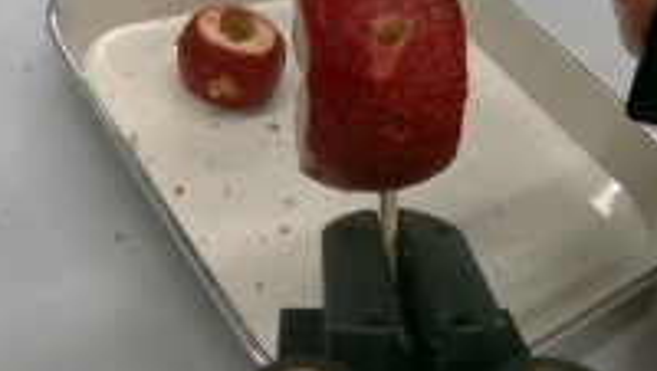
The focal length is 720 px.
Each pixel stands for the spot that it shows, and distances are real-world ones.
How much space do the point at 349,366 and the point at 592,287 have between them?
0.454 ft

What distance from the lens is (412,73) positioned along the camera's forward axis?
77 mm

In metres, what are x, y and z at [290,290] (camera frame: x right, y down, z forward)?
(-0.009, 0.025, 0.165)

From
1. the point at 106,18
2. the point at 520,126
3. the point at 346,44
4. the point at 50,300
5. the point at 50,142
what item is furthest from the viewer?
the point at 520,126

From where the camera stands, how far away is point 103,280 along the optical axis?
6.14 inches

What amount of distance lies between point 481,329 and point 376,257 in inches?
0.76

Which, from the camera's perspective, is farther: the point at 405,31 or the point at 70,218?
the point at 70,218

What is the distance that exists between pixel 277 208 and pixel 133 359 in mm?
54

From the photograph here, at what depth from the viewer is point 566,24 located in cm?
29.2

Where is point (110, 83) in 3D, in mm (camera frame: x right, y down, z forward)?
(-59, -27, 194)

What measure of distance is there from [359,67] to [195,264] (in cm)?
7.8

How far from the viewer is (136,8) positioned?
21.2 centimetres

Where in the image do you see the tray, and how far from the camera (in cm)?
(606, 185), 22.3 cm

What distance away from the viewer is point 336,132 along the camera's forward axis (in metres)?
0.08

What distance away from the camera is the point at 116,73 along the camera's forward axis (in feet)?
0.65

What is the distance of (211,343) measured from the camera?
0.501 ft

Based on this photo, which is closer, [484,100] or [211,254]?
[211,254]

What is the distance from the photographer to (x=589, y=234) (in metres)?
0.21
